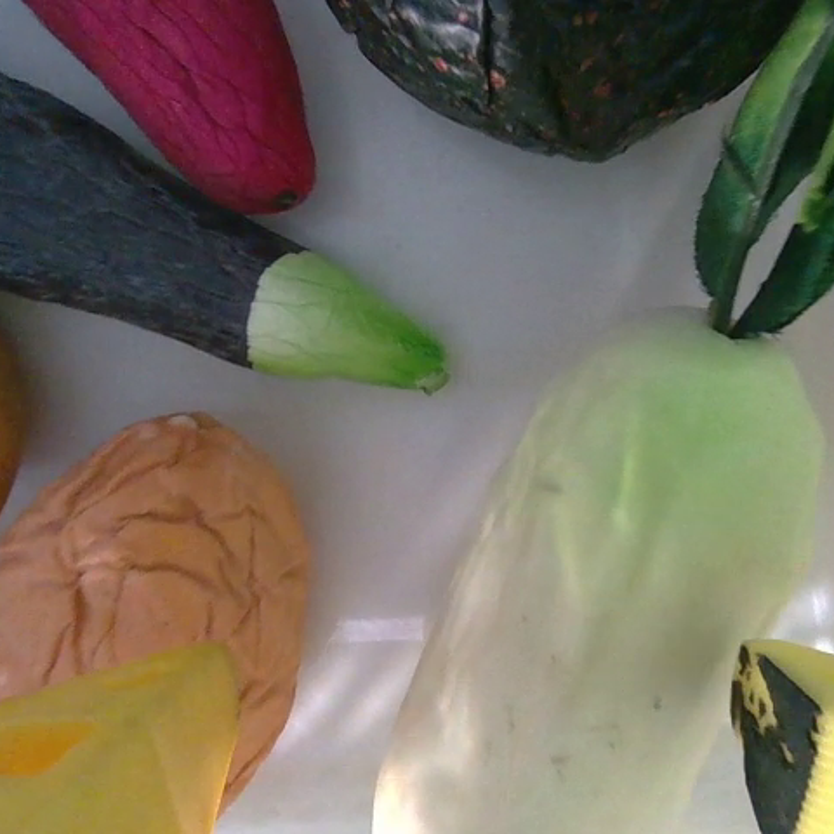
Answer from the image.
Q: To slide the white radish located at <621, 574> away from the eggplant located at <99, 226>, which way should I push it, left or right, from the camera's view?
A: right
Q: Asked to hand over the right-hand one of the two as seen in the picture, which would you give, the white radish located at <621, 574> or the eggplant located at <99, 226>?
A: the white radish
